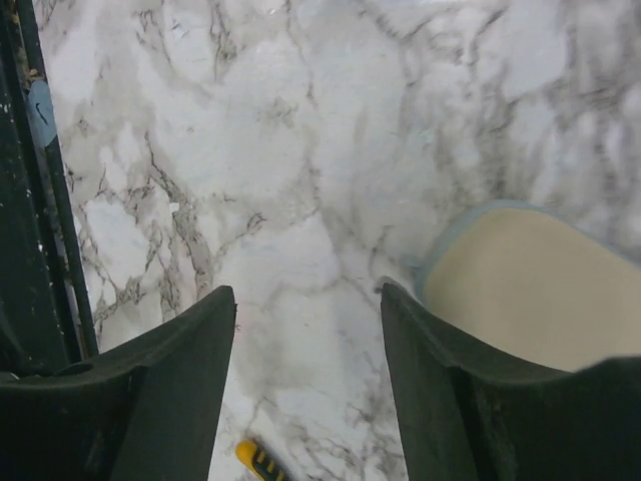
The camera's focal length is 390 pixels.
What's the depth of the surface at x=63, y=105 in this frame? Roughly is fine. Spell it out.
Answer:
nine inches
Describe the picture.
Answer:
Two dark gripper fingers hover over a white and grey marbled surface, with a beige item with a bluish-grey edge at the right, a yellow and black item at the bottom, and something dark green at the left.
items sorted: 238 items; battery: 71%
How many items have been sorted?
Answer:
238 items have been sorted.
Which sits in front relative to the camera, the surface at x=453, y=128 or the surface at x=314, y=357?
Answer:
the surface at x=453, y=128
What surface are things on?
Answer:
They are on a white surface with a grey marble pattern.
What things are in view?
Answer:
In view are two dark gripper fingers, a beige item with a bluish-grey edge, a yellow and black item, and a dark green item on a marbled surface.
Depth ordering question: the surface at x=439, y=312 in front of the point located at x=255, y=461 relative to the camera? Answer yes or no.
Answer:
yes
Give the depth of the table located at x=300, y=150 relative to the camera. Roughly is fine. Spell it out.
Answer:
eight inches
